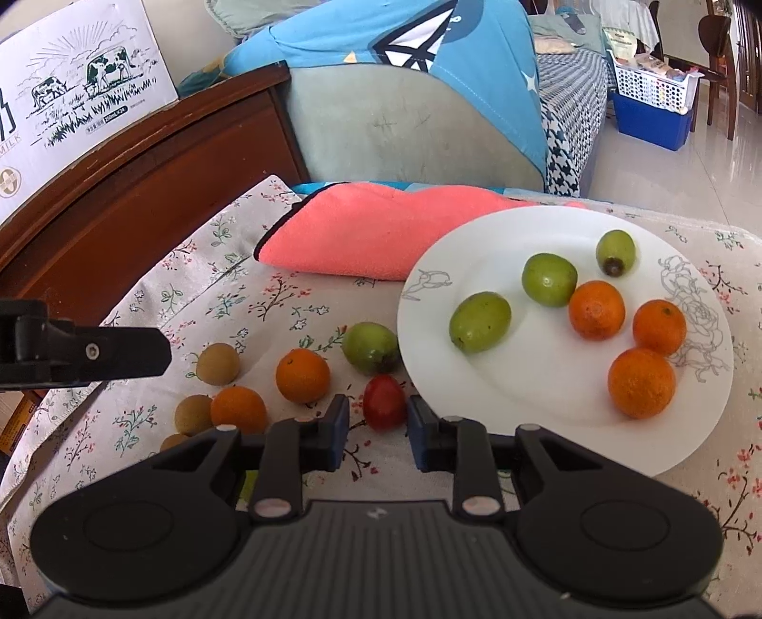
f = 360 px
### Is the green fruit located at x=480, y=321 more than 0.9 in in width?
yes

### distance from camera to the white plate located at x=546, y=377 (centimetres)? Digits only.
16.1

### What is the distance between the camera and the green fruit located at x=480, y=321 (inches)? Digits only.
6.6

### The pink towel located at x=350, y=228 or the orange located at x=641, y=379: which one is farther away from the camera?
pink towel

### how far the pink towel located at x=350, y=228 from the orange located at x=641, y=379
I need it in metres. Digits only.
0.227

